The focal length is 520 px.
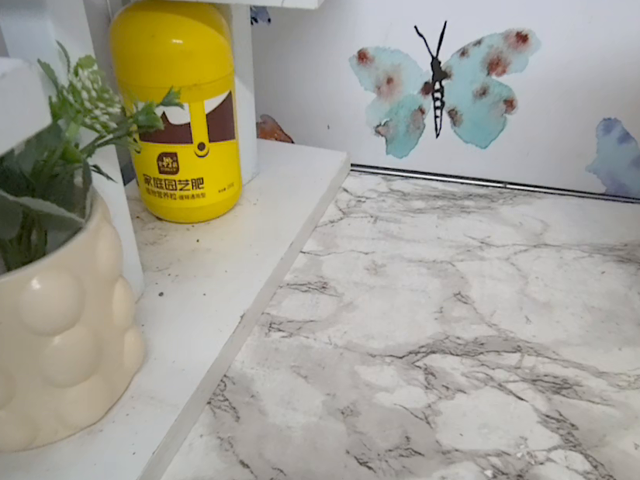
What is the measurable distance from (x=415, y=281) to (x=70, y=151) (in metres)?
0.215

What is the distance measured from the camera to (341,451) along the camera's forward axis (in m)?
0.235

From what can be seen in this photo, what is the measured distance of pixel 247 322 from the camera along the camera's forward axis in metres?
0.296

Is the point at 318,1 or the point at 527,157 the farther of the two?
the point at 527,157

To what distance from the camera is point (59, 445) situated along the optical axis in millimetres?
219

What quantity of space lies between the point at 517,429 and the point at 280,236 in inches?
7.37

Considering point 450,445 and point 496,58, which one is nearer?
point 450,445

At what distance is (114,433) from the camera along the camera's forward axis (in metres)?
0.224

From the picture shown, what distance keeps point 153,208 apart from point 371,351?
0.603 ft

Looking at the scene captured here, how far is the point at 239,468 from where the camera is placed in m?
0.226

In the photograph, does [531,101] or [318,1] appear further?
[531,101]

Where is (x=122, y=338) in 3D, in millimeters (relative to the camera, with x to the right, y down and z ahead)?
(-89, 43, 231)

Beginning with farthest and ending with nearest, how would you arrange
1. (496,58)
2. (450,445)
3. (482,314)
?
(496,58)
(482,314)
(450,445)

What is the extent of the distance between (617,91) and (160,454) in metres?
0.435

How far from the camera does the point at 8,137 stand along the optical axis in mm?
141

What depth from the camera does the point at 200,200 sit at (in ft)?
1.174

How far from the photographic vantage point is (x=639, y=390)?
26.9 centimetres

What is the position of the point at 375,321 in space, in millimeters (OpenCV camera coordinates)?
(34, 47, 310)

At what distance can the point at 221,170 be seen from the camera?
0.359m

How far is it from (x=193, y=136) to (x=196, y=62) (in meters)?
0.040

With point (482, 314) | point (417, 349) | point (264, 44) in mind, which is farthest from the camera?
point (264, 44)

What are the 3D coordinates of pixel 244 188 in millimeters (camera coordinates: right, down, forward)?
(-58, -35, 413)

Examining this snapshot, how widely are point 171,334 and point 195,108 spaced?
13.3cm
